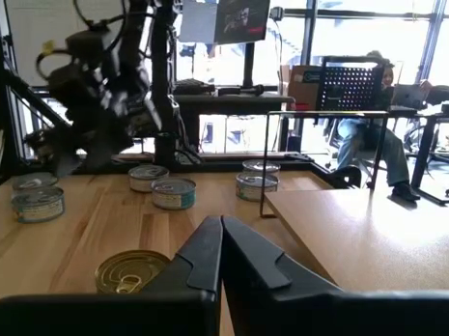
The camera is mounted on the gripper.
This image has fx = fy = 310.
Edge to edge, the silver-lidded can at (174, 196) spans 7.9 cm.
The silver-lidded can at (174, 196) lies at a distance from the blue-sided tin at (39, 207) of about 22.7 cm.
